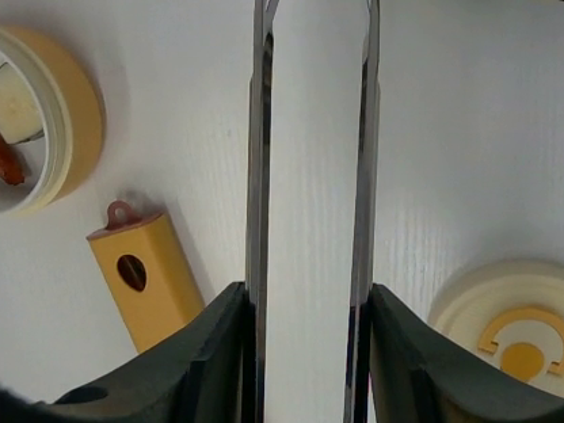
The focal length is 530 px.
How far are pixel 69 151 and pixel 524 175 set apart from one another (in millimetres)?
266

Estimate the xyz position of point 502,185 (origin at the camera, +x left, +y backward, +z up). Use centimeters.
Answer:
(-12.9, -30.4, 1.5)

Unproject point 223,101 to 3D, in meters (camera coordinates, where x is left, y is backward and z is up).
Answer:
(0.036, -0.331, 0.068)

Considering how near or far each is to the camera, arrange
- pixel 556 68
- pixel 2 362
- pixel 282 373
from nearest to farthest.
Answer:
pixel 556 68
pixel 282 373
pixel 2 362

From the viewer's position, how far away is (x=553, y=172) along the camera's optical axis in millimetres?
295

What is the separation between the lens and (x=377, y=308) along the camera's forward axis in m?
0.124

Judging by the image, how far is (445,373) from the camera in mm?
82

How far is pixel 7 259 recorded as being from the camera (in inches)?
15.98

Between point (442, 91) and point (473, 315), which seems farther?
point (473, 315)

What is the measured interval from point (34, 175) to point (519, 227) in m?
0.312

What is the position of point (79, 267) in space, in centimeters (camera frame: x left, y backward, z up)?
(14.7, -39.2, -4.1)

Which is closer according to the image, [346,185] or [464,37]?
[464,37]

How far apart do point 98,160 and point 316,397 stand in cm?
22.4

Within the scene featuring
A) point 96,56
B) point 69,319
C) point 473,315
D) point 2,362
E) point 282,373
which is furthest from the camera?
point 2,362

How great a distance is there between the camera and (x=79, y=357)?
16.43 inches

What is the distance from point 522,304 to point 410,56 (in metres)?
0.162

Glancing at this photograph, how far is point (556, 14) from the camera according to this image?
0.273 m

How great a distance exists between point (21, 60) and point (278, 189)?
162mm

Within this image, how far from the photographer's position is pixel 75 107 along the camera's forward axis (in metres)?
0.321

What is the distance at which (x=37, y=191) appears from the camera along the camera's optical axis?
0.315m

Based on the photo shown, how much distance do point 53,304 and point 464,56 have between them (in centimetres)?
33.6

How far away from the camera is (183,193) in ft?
1.166

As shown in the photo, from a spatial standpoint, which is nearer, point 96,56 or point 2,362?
point 96,56
